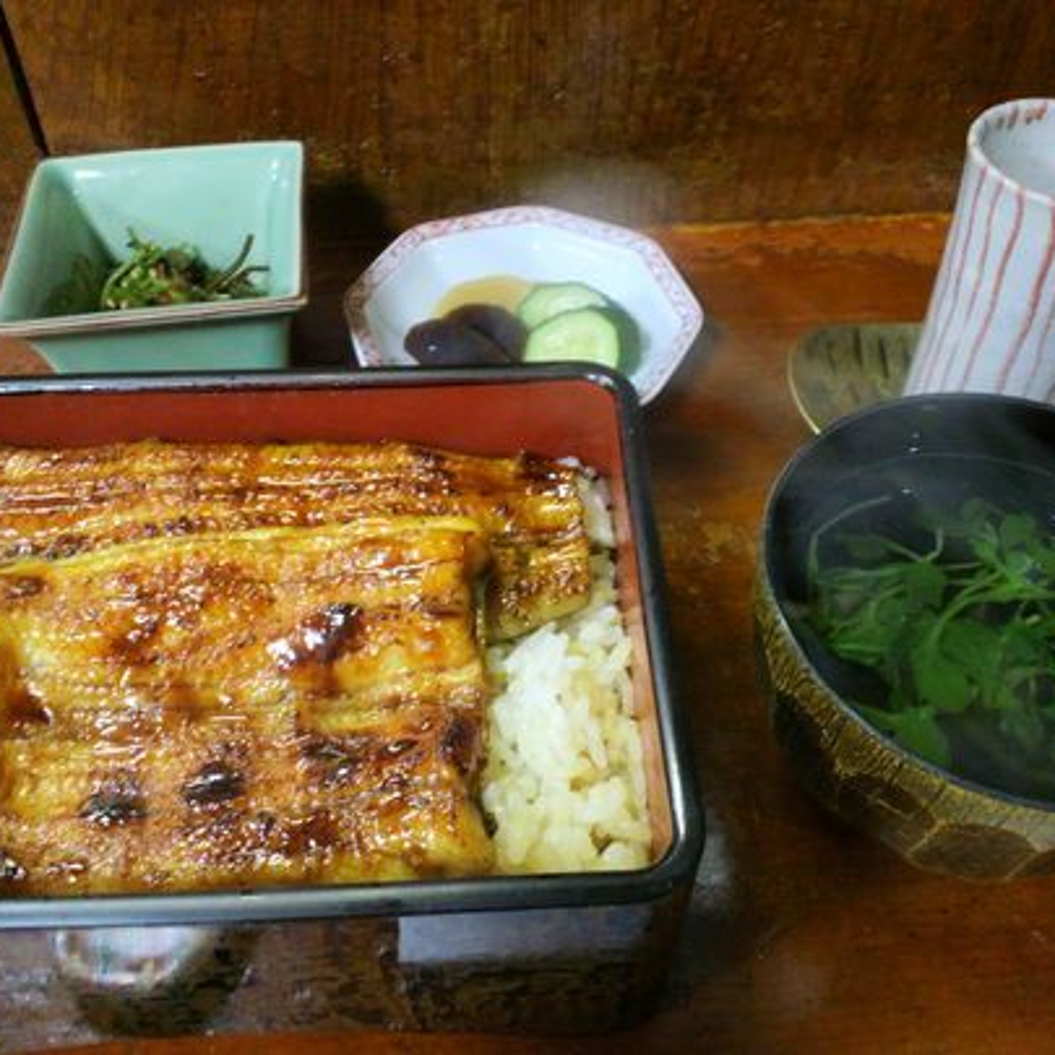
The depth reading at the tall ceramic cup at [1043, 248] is 39 centimeters.
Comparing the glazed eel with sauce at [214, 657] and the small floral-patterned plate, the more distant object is the small floral-patterned plate.
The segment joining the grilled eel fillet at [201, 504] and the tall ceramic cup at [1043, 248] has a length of 21 centimeters.
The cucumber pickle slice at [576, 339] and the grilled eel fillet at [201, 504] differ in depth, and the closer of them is the grilled eel fillet.
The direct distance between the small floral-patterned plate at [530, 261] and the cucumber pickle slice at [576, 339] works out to 5 centimeters.
